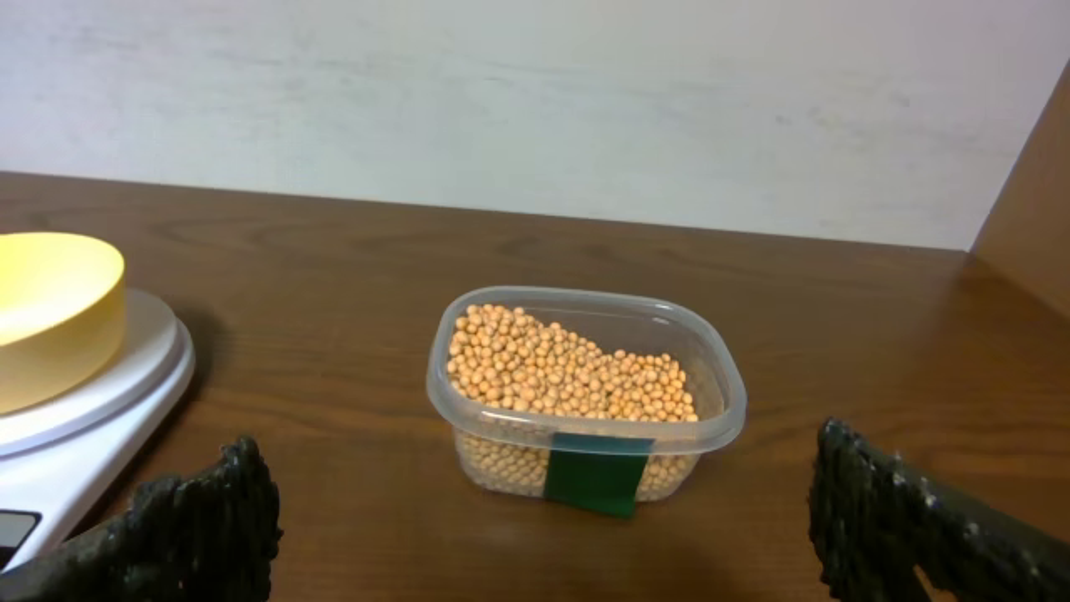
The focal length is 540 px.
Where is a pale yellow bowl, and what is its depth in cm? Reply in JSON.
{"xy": [61, 268], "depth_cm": 30.8}
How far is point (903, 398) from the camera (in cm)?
38.8
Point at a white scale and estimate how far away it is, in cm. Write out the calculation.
Position in the image: (76, 435)
Opposite edges: (42, 403), (119, 468)
Span in the image = sqrt((119 - 42)^2 + (468 - 403)^2) = 101 px
Actual span: about 5.0 cm
Depth = focal length * actual span / span in the image = 540 * 5.0 / 101 = 26.7 cm
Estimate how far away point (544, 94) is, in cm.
55.4
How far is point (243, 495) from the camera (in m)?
0.087
